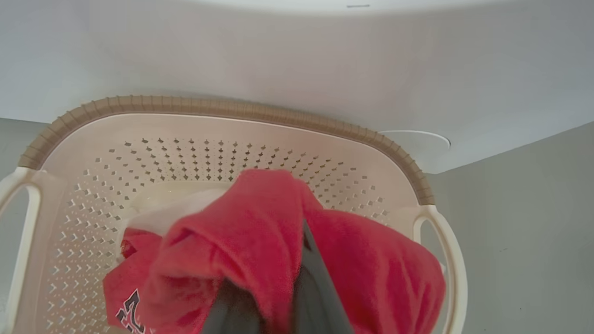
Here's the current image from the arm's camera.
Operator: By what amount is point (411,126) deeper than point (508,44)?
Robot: 12.5 centimetres
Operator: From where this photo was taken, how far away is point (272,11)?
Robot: 16.7 centimetres
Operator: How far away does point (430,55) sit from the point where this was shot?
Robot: 20.5 centimetres
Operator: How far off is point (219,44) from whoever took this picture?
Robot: 19.3 centimetres
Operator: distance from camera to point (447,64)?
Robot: 21.6 centimetres
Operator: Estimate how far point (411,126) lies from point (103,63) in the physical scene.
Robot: 29.4 centimetres
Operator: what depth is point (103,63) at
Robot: 20.7 centimetres
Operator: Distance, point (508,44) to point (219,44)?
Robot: 19.0 centimetres
